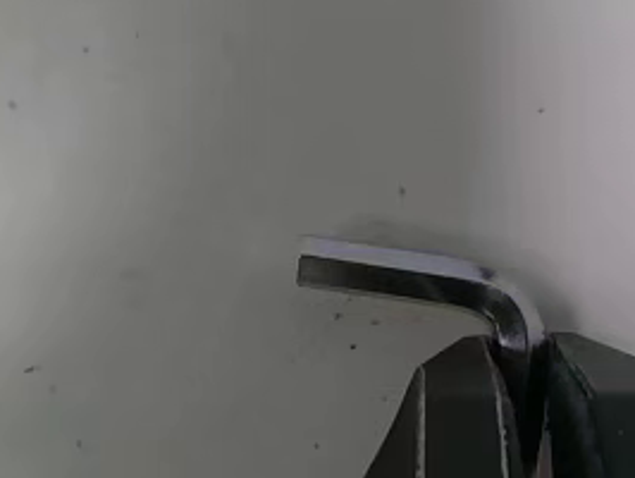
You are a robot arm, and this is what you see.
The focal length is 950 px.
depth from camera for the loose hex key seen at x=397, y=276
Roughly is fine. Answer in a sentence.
The camera is separated from the loose hex key seen at x=397, y=276 by 10 centimetres.
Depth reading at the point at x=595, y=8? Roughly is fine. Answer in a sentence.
In camera coordinates, the point at x=595, y=8 has a depth of 11 centimetres.
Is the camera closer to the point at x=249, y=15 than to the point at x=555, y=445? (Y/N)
N
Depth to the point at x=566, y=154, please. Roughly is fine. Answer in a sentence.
Along the camera's viewing axis, the point at x=566, y=154 is 10 centimetres out.
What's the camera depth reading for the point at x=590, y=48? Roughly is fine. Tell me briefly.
The point at x=590, y=48 sits 11 centimetres from the camera.
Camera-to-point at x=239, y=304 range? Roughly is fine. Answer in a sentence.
The distance between the camera and the point at x=239, y=304 comes out to 10 centimetres.
